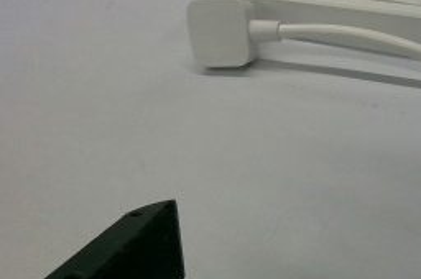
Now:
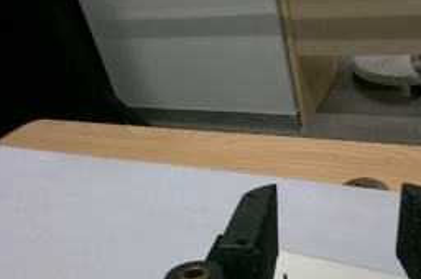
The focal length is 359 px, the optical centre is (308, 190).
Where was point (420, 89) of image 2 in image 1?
out of view
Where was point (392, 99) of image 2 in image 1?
out of view
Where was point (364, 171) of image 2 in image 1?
out of view
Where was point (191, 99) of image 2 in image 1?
out of view
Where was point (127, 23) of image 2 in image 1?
out of view
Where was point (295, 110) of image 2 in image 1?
out of view
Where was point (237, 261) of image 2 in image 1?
on the gripper
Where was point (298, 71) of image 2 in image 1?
out of view
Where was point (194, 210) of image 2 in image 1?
out of view
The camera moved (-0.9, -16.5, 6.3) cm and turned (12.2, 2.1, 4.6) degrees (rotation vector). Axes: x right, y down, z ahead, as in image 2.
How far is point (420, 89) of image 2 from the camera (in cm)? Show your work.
In image 1: out of view, so can't triangulate
Depth ≈ 166.5 cm
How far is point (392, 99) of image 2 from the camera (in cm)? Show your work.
In image 1: out of view, so can't triangulate
Depth ≈ 169.1 cm
